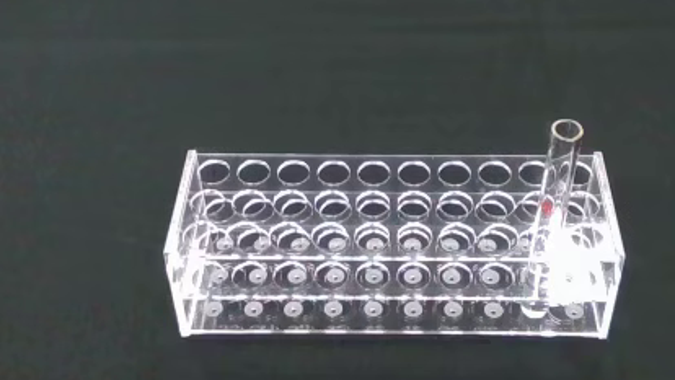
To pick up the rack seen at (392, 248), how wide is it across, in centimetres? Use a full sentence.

The real width of the rack seen at (392, 248) is roughly 10.4 centimetres.

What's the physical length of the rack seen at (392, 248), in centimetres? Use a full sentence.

The length of the rack seen at (392, 248) is about 24.9 centimetres.

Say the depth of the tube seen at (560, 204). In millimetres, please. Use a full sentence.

Along the camera's viewing axis, the tube seen at (560, 204) is 533 millimetres out.

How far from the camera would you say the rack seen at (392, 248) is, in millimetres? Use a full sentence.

Relative to the camera, the rack seen at (392, 248) sits at a depth of 569 millimetres.

